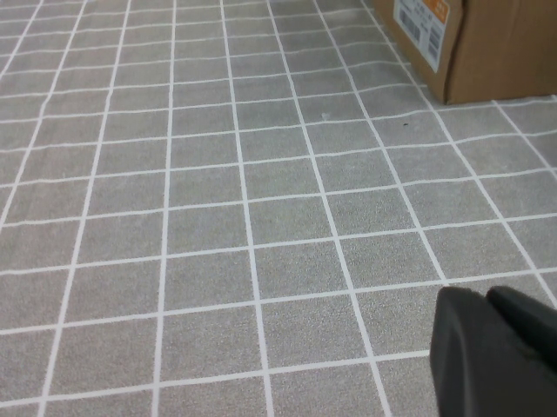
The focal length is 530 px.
From where the picture was taken, pixel (73, 100) is about 42 centimeters away.
The difference in camera distance, pixel (34, 25) minus pixel (439, 275), is 25 centimeters.
The camera sees pixel (70, 105) at a depth of 41 centimeters.
The distance from pixel (70, 105) to pixel (156, 277) is 20 centimeters.
The distance separating pixel (73, 100) and pixel (306, 248) is roughly 24 centimeters.
The camera is separated from pixel (289, 67) by 45 centimeters.
The depth at pixel (306, 248) is 29 centimeters.
